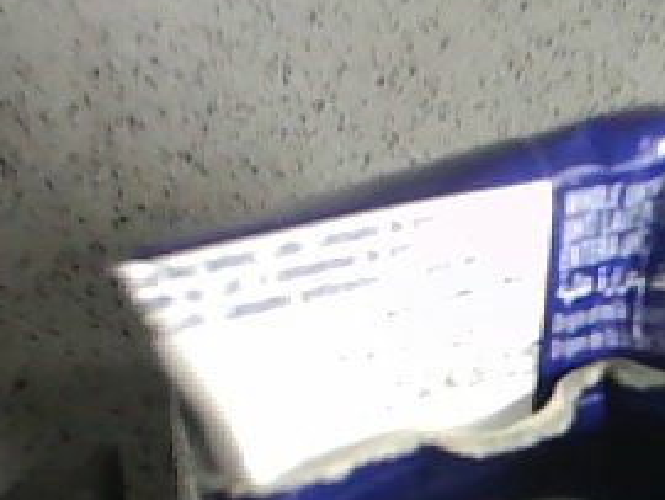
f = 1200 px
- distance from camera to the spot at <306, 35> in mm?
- 328 mm
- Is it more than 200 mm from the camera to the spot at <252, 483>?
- no
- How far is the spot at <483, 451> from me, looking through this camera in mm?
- 117 mm
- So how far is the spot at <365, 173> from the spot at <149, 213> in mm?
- 56 mm
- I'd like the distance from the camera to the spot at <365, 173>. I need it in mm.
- 323 mm
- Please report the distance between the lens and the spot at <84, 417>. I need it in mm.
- 307 mm
